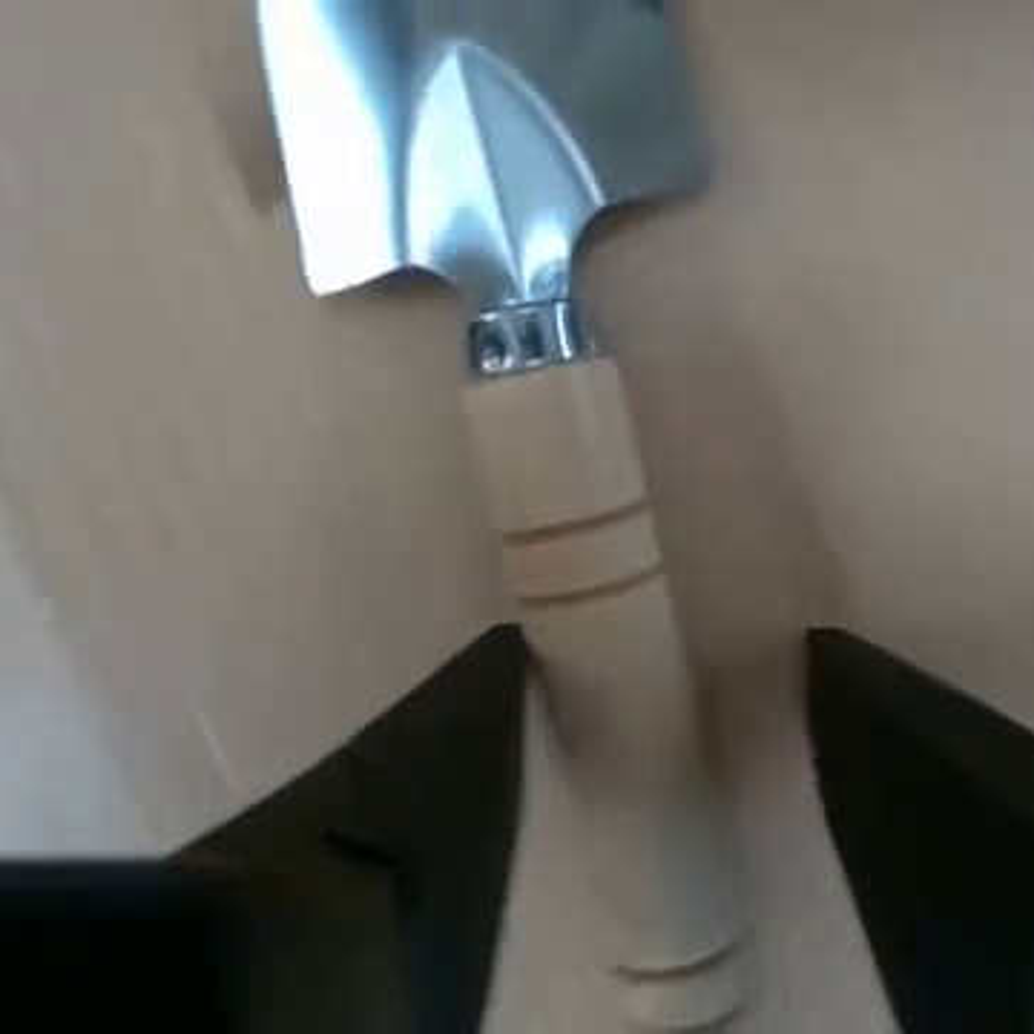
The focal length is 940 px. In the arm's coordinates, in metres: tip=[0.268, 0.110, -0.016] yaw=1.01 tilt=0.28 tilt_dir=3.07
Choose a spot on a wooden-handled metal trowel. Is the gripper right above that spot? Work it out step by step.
Wooden-handled metal trowel: pixel (483, 116)
Going straight down, the gripper lands at: (680, 668)
Gap right in the image ≈ -0.021 m
Gap up in the image ≈ 0.060 m
Image right, in the arm's axes = (cos(yaw), sin(yaw)) = (cos(1.01), sin(1.01)) = (0.532, 0.847)
Image up, in the arm's axes = (-sin(yaw), cos(yaw)) = (-0.847, 0.532)
Move = gap right × image right + gap up × image up = -0.021 × (0.532, 0.847) + 0.060 × (-0.847, 0.532) = (-0.062, 0.014) m
New position = tip + move = (0.268, 0.110) + (-0.062, 0.014) = (0.206, 0.124) m
Distance to move = √((-0.062)² + 0.014²) = 0.064 m
Lined up (within 0.02 m)? 0.064 ≥ 0.02, so no
